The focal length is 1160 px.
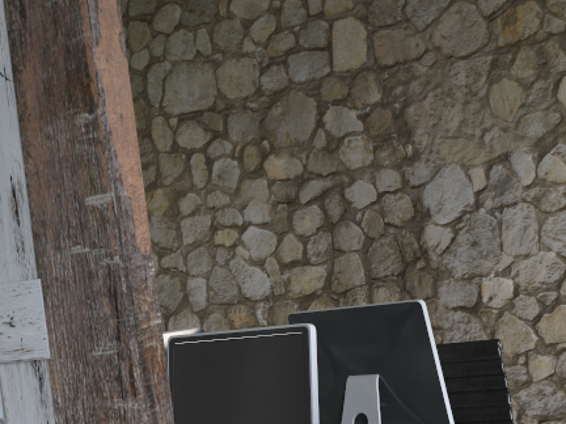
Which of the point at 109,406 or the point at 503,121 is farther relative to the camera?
the point at 503,121

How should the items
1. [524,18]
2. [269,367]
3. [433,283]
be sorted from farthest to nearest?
[433,283] → [524,18] → [269,367]

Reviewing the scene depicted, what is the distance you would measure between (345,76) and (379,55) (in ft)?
0.61

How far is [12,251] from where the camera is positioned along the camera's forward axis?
176 cm

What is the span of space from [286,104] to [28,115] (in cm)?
333

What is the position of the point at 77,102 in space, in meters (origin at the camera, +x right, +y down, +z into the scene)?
(-0.29, -0.16, 1.65)

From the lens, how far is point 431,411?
3369 millimetres

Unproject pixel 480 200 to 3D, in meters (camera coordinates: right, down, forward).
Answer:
(0.76, -0.04, 4.48)

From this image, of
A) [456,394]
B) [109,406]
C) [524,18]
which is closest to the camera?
[109,406]

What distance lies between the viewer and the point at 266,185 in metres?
5.09

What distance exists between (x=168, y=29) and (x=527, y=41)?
1.81 m

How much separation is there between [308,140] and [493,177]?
2.88 ft

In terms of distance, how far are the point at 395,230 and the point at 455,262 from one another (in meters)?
0.30

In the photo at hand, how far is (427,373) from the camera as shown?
3.35 m

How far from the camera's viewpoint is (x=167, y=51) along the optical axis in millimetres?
5409

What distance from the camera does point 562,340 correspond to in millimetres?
4303

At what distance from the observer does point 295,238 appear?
197 inches

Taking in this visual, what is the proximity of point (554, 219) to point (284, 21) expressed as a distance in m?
1.48

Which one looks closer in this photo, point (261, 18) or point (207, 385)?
point (207, 385)

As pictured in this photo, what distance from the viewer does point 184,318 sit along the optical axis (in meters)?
5.41

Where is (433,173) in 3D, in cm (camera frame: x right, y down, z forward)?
(59, -15, 458)

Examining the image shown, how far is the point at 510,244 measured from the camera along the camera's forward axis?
14.4 ft
